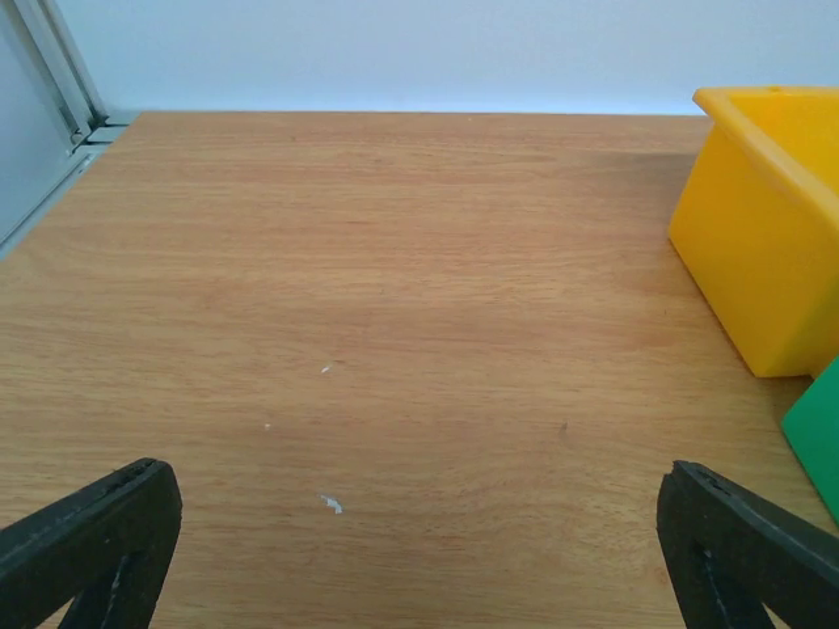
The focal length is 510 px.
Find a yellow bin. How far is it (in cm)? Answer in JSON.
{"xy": [755, 219], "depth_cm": 20.3}
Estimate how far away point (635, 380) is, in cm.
21.4
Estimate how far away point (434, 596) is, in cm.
15.7
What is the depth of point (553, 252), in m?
0.273
